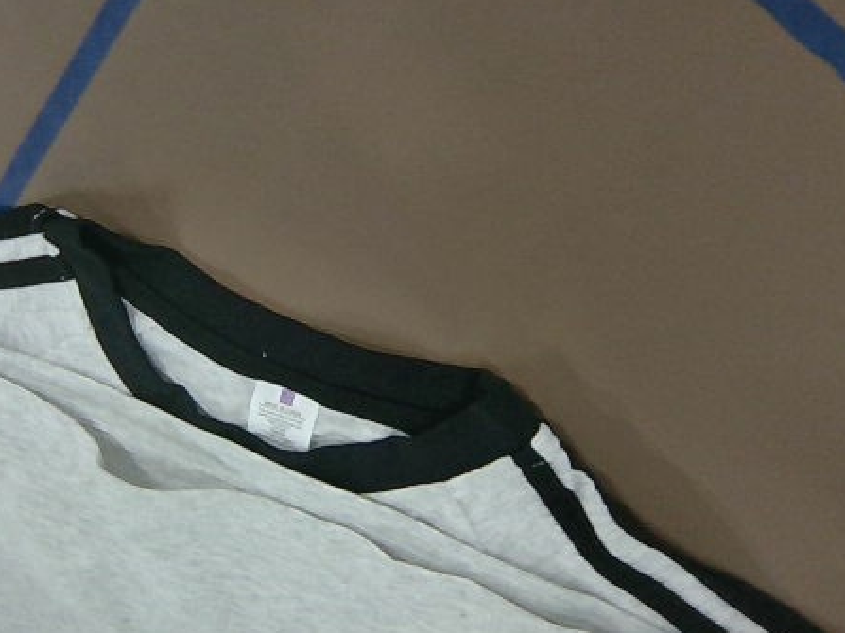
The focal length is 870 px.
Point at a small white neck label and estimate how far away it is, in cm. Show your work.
Location: (282, 416)
Opposite edges: (250, 409), (313, 425)
Size in the image = sqrt((313 - 250)^2 + (425 - 409)^2) = 65 px
Physical size: about 2.4 cm
Depth = focal length * physical size / size in the image = 870 * 2.4 / 65 = 32.1 cm
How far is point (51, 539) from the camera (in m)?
0.376
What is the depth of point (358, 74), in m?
0.281
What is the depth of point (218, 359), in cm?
32.2
